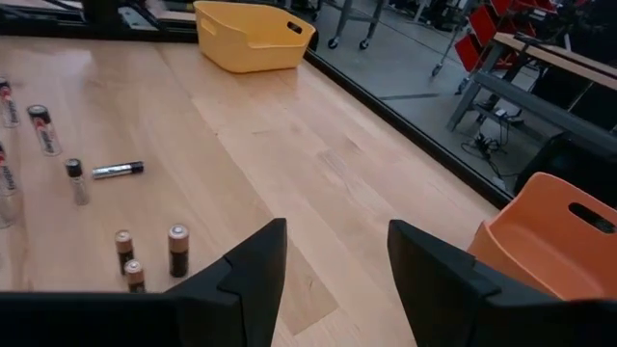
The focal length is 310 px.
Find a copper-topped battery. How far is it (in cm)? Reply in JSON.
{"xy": [122, 235], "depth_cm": 20.9}
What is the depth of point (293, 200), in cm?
33.8
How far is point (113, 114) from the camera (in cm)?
37.3
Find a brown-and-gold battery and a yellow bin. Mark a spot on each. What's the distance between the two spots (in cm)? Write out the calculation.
Brown-and-gold battery: pixel (178, 231), depth ≈ 21.3 cm
Yellow bin: pixel (254, 28), depth ≈ 64.8 cm
Offset in the image plane ≈ 34.6 cm
Depth offset = 64.8 - 21.3 = 43.5 cm
Distance = √(offset in the image plane² + depth offset²) = √(34.6² + 43.5²) = 55.6 cm
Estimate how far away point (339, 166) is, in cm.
41.0
